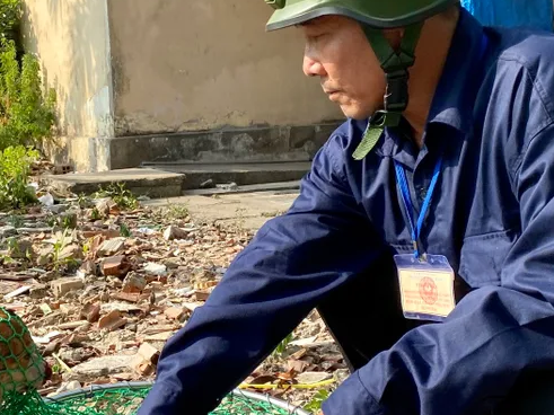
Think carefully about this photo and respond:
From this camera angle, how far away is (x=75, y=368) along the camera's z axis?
368 centimetres

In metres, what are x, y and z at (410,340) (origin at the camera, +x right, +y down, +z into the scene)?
(0.22, 0.22, 1.63)

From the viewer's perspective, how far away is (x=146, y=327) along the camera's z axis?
13.7 feet

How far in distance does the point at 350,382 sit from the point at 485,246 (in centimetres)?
40

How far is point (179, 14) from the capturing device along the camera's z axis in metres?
8.13

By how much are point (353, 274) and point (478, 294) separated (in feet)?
1.96

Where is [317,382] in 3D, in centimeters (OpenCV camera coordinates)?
(14, 62, 345)

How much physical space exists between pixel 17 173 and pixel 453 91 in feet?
18.2

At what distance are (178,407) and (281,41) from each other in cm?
683

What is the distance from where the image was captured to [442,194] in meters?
1.92

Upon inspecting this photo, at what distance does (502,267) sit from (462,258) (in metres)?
0.21

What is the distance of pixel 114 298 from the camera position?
15.1 ft

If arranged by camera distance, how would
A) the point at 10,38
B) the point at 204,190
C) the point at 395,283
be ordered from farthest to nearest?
the point at 10,38, the point at 204,190, the point at 395,283

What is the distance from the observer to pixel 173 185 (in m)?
7.58

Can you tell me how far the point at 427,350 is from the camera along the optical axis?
1.59 meters

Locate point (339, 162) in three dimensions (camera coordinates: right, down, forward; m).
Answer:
(0.13, -0.10, 2.13)

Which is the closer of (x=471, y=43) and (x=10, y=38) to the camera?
(x=471, y=43)

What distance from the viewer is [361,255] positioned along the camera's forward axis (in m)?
2.22

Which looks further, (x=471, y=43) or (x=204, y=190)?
(x=204, y=190)

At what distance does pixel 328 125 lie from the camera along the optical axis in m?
8.82

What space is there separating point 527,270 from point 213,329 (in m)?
0.69

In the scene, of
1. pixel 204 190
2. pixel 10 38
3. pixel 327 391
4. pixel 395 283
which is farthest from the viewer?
pixel 10 38
